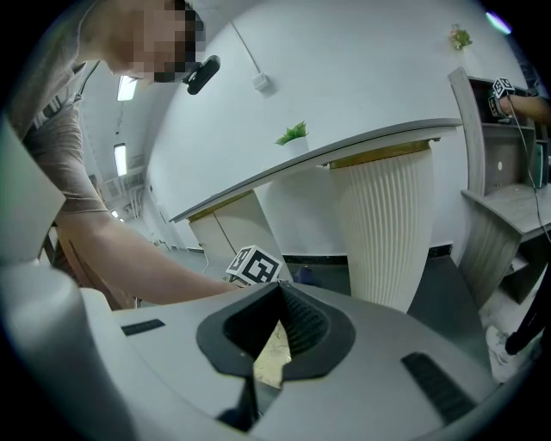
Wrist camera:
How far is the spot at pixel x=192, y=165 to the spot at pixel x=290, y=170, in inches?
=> Roughly 54.0in.
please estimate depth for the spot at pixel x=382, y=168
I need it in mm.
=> Roughly 192mm.
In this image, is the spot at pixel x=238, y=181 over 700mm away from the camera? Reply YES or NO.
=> YES.
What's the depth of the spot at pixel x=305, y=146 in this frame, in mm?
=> Roughly 482mm.
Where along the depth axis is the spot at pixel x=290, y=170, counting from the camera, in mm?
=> Roughly 234mm.
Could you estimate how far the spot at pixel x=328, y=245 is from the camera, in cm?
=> Roughly 89.9cm.
